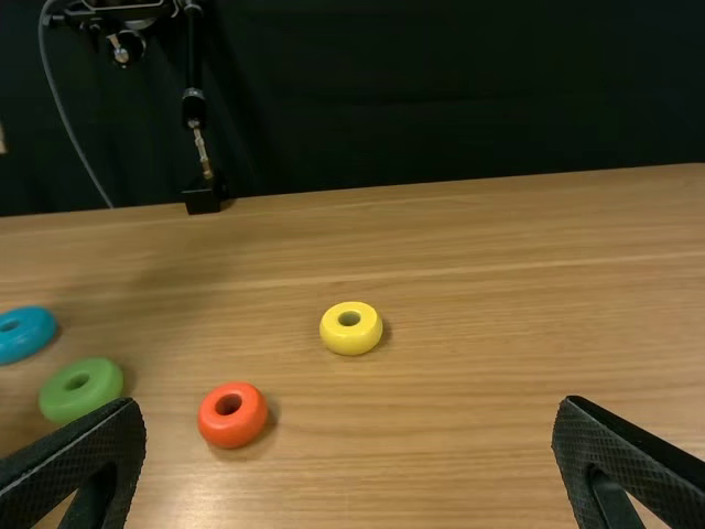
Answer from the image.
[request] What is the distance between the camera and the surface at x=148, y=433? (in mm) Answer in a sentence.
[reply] Its depth is about 284 millimetres.
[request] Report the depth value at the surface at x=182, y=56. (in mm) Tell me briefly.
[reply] Around 618 millimetres.
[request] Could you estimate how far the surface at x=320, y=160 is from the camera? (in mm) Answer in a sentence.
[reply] It's roughly 702 millimetres from the lens.
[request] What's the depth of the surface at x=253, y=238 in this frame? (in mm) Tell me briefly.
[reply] Roughly 511 millimetres.
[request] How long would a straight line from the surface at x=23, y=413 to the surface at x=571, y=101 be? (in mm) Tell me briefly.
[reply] Just about 746 millimetres.
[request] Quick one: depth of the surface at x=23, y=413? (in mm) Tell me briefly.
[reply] Close to 310 millimetres.
